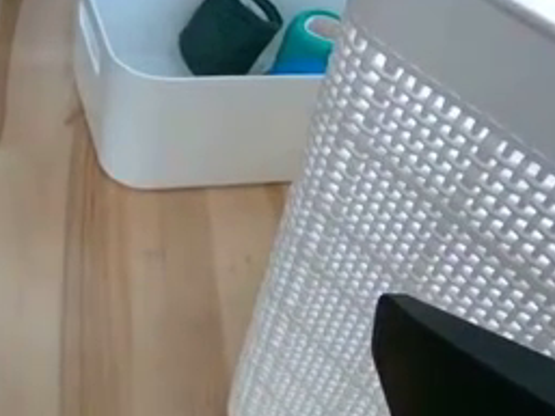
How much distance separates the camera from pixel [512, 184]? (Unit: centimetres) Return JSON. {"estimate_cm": 15.6}
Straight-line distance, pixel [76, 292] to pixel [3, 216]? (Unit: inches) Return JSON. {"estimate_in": 2.3}
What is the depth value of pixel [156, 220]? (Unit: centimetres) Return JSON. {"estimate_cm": 36.6}
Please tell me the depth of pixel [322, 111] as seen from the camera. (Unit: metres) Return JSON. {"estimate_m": 0.186}
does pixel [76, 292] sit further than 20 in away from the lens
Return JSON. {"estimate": false}
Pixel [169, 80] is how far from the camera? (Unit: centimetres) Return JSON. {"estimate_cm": 32.7}
